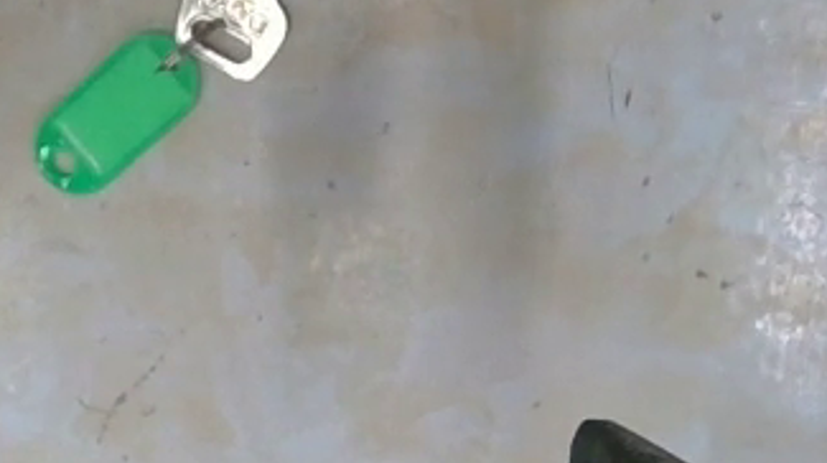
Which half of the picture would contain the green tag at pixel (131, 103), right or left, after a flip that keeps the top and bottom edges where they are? Right.
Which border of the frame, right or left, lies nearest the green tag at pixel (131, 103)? Left.
